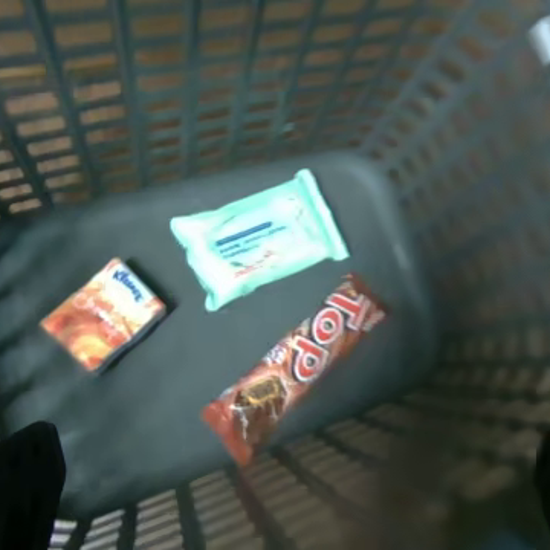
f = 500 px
Q1. Give the pixel coordinates of a tissue pack.
A1. x=104, y=312

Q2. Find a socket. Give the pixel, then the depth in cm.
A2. I can't spot any socket.

Q3. Guess how far the chocolate bar at x=295, y=367 is from the lens. Roughly is fine. Tell me briefly.
A3. Maybe 40 cm.

